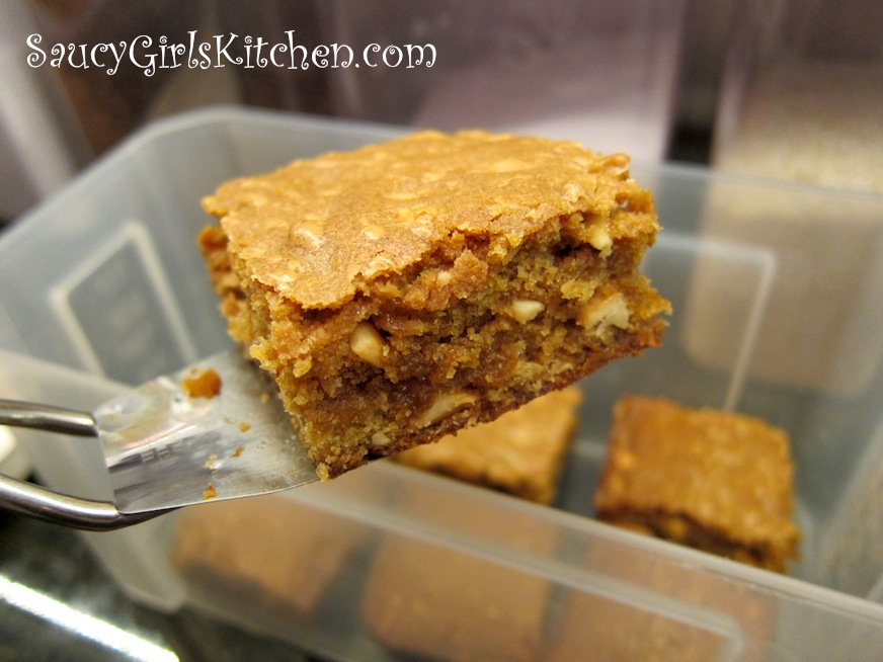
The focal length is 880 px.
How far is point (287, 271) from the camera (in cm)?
9.8
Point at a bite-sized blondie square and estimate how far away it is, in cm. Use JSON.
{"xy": [430, 280], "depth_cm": 9.9}
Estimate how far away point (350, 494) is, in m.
0.132
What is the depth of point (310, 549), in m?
0.142
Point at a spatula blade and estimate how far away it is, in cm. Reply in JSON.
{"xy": [201, 439], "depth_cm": 11.3}
